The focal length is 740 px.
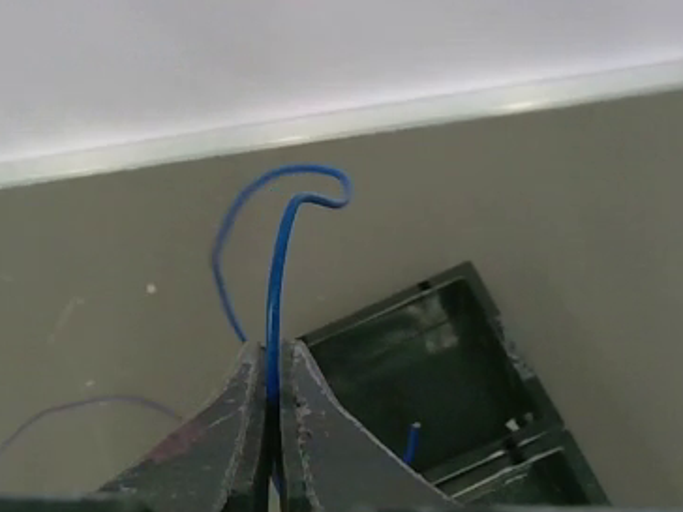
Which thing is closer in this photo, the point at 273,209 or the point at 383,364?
the point at 383,364

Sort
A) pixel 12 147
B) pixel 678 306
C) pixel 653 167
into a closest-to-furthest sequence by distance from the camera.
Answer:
pixel 678 306, pixel 653 167, pixel 12 147

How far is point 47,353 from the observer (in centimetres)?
58.9

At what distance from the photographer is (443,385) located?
536 millimetres

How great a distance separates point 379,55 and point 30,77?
0.282 metres

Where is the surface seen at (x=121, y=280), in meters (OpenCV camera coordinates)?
(-0.185, 0.020, 0.607)

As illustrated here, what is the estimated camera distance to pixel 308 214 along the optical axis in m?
0.608

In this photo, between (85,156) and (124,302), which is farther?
(85,156)

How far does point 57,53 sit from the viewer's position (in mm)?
556

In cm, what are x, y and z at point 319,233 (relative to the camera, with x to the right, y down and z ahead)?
(-1.8, -1.8, 60.0)

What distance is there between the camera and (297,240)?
0.600 m

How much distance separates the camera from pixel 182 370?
569 mm

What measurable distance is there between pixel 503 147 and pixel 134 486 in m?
0.564

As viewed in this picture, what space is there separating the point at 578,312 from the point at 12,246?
18.75 inches

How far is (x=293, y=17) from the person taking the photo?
544 millimetres

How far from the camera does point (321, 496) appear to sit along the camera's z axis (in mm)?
75

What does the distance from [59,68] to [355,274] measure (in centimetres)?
28.7

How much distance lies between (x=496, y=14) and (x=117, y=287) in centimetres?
37.1

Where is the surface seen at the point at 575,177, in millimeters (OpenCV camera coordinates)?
(183, -62, 591)

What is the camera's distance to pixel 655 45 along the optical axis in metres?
0.608

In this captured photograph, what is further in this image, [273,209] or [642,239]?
[273,209]

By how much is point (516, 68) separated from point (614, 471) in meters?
0.324

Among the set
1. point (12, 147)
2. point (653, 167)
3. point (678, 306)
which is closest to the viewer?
point (678, 306)
